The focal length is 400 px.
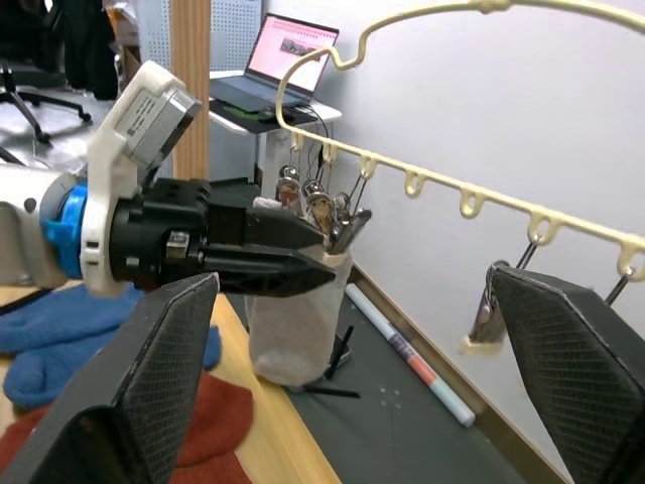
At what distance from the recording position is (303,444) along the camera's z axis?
0.331 metres

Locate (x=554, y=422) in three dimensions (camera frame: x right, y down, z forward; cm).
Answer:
(4.6, 3.6, 7.7)

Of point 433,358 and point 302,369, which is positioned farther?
point 433,358

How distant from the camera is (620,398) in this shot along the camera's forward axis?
6.1cm

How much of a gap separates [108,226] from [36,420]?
23.0 centimetres

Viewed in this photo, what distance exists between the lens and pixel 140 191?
0.196 m

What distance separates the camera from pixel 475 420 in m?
1.073

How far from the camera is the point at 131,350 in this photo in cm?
6.5

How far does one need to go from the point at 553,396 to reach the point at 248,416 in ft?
1.019

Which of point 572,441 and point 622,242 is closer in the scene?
point 572,441

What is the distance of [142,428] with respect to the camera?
0.206 ft

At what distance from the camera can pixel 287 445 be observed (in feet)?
1.074

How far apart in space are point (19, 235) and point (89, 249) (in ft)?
0.105

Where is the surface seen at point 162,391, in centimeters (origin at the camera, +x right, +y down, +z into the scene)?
(-2.9, 2.7, 7.0)

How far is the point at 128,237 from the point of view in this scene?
18.2cm

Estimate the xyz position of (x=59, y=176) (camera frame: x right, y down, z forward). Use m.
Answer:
(-0.125, -0.029, 0.185)

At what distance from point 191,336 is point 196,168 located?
0.516 metres

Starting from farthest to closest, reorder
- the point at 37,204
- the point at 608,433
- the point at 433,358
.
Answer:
1. the point at 433,358
2. the point at 37,204
3. the point at 608,433

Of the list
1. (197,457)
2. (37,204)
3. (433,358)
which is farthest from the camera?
(433,358)

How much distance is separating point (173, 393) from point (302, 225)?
0.154m

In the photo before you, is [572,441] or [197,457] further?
[197,457]

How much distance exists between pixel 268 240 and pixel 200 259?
4.4cm

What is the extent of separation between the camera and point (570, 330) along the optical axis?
0.237 ft
